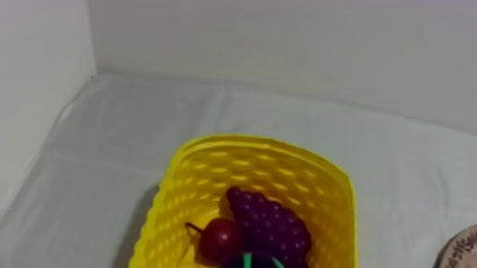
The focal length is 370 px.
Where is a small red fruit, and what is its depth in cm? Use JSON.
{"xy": [220, 237], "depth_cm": 38.8}
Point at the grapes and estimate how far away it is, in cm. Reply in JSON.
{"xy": [269, 227], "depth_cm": 39.9}
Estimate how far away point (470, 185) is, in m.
0.52
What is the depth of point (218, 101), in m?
0.62
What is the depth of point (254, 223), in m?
0.40
